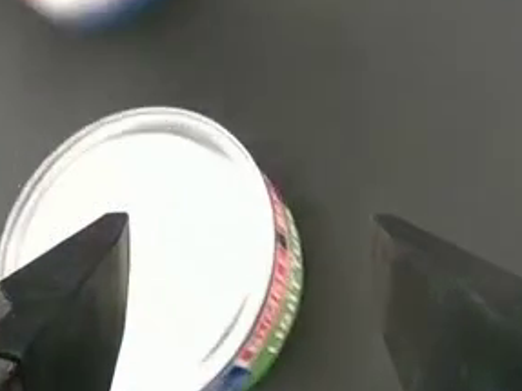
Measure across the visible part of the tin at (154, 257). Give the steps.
Physical span ~ 8.7 cm
Edge pixels: (66, 143), (253, 385)
Apparent span = sqrt((253 - 66)**2 + (385 - 143)**2) = 306 px
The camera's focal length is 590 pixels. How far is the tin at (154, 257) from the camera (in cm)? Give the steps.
Depth = focal length * physical span / apparent span = 590 * 8.7 / 306 = 16.8 cm
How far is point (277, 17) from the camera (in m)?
0.211
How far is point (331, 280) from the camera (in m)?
0.165
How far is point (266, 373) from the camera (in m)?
0.162
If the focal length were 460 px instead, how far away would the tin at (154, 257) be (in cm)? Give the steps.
Depth = focal length * physical span / apparent span = 460 * 8.7 / 306 = 13.1 cm
